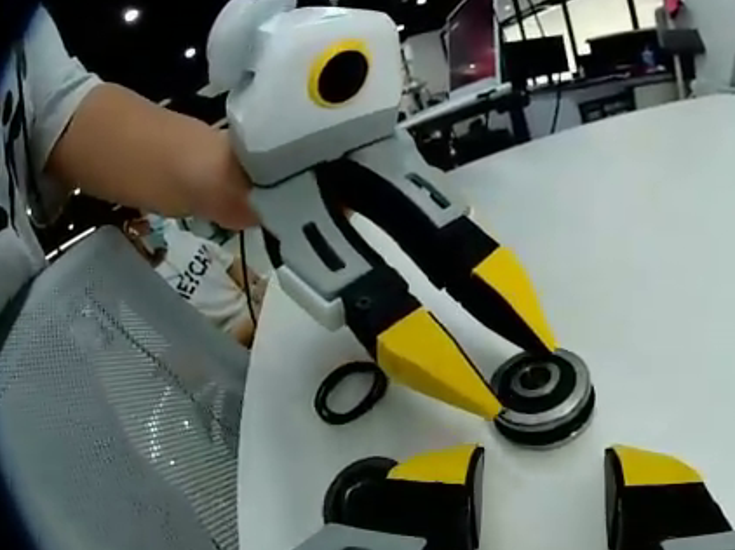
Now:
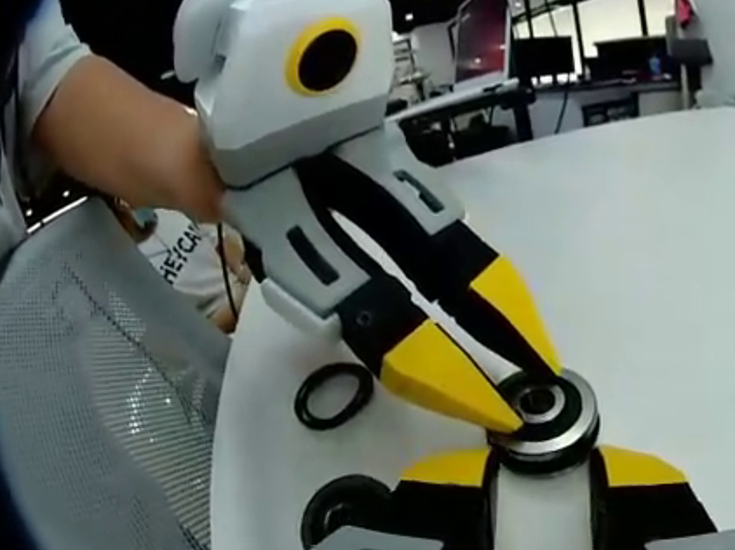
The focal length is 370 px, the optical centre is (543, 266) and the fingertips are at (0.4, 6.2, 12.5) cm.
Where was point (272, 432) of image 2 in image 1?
[294, 428]
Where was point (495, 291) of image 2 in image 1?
[497, 276]
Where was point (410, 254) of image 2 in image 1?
[419, 246]
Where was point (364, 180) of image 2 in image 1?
[380, 181]
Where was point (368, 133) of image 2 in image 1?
[382, 140]
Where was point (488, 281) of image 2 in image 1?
[490, 267]
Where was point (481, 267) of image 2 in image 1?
[484, 255]
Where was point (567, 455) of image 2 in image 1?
[562, 426]
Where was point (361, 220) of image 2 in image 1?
[375, 216]
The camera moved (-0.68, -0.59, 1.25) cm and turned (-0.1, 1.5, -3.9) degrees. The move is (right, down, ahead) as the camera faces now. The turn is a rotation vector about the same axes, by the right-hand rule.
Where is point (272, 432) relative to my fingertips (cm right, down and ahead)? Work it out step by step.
Match in image 1: (294, 428)
Lens distortion: too large to triangulate
Estimated depth ≈ 13.8 cm
Right of the camera ≈ -13.9 cm
Down from the camera ≈ 8.5 cm
Offset = (right, down, depth) − fingertips = (-13.9, 8.5, 13.8) − (0.4, 6.2, 12.5) = (-14.3, 2.3, 1.3) cm
Is that point where the fingertips would close? no
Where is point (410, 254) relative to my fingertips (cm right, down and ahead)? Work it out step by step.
Match in image 1: (419, 246)
Lens distortion: too large to triangulate
Estimated depth ≈ 13.9 cm
Right of the camera ≈ -5.2 cm
Down from the camera ≈ -0.5 cm
Offset = (right, down, depth) − fingertips = (-5.2, -0.5, 13.9) − (0.4, 6.2, 12.5) = (-5.6, -6.7, 1.4) cm
Is that point where the fingertips would close? no
